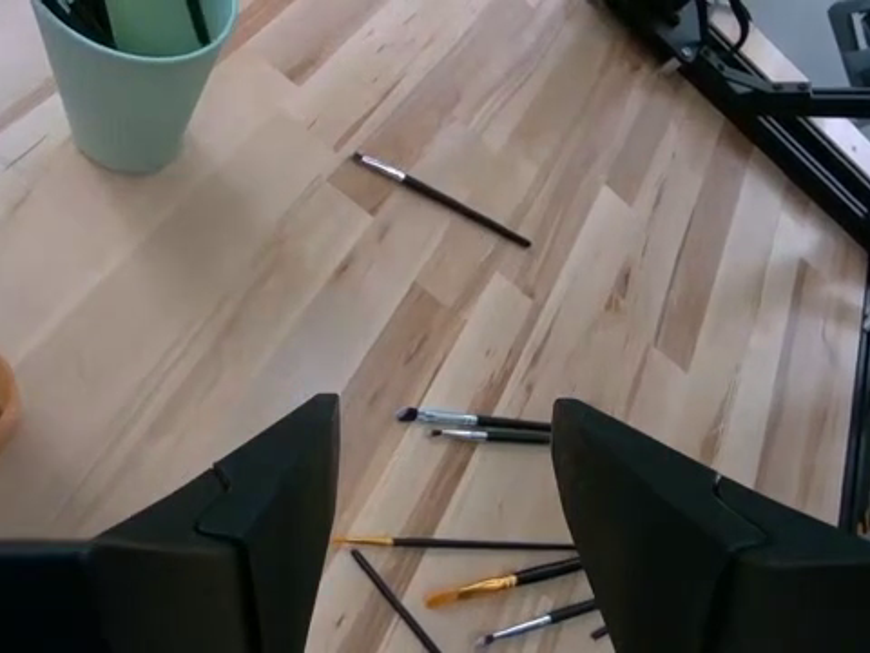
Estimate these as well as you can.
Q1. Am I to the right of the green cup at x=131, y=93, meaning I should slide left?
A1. Yes.

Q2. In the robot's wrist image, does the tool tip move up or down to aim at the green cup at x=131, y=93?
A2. Up.

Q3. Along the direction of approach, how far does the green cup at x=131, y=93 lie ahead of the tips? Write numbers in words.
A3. Seventeen centimetres.

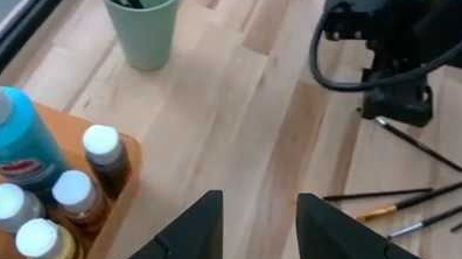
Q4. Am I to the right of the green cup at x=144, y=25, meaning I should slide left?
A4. Yes.

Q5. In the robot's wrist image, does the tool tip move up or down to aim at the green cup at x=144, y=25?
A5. Up.

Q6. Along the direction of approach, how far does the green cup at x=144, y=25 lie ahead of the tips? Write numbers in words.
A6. Thirty centimetres.

